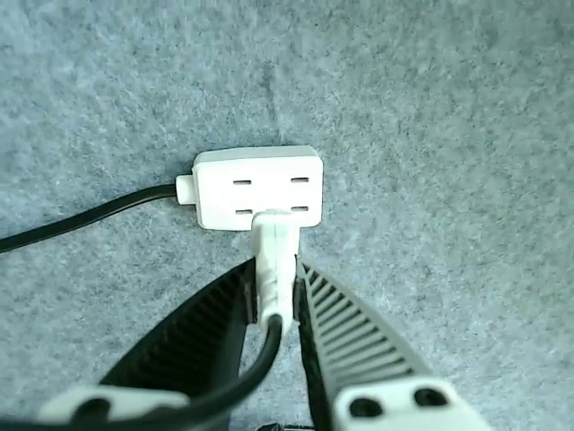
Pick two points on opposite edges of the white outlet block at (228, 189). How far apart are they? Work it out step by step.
True size: about 5.6 cm
Edge pixels: (177, 191), (322, 186)
Size in the image = sqrt((322 - 177)^2 + (191 - 186)^2) = 145 px
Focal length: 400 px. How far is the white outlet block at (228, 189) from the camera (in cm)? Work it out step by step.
Distance = focal length * true size / size in the image = 400 * 5.6 / 145 = 15.4 cm
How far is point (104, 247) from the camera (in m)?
0.17
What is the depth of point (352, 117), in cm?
17.2
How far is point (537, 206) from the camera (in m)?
0.21
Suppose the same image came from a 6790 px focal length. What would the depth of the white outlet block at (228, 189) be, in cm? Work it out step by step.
Distance = focal length * true size / size in the image = 6790 * 5.6 / 145 = 262.2 cm
